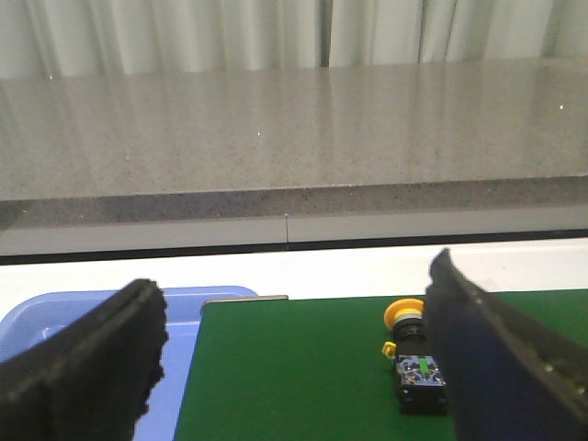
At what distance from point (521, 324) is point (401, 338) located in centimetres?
27.5

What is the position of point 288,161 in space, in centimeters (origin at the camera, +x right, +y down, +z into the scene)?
(-0.9, -5.4, 62.4)

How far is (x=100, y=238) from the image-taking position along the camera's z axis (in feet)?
1.922

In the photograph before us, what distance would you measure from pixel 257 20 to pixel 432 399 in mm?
905

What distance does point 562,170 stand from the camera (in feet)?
1.822

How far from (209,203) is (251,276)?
104mm

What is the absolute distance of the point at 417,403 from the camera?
1.009 ft

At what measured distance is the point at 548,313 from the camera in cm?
38.3

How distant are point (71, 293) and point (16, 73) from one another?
827 mm

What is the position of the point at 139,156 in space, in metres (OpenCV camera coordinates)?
(-0.226, -0.063, 0.657)

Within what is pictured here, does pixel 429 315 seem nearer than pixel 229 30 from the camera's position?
Yes

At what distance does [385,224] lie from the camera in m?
0.578

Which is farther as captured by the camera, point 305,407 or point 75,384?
point 305,407

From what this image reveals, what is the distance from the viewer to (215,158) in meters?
0.640

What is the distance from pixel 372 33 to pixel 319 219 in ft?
2.095

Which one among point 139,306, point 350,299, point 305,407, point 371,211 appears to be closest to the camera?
point 139,306

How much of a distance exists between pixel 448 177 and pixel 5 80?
1.053m

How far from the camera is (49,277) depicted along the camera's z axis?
22.35 inches

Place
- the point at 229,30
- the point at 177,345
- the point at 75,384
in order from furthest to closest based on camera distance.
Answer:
the point at 229,30
the point at 177,345
the point at 75,384

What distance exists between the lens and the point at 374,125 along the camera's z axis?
2.411 feet

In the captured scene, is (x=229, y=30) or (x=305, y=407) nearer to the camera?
(x=305, y=407)

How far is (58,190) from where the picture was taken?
1.860 feet

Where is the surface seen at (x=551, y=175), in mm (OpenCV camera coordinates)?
(307, -29, 542)
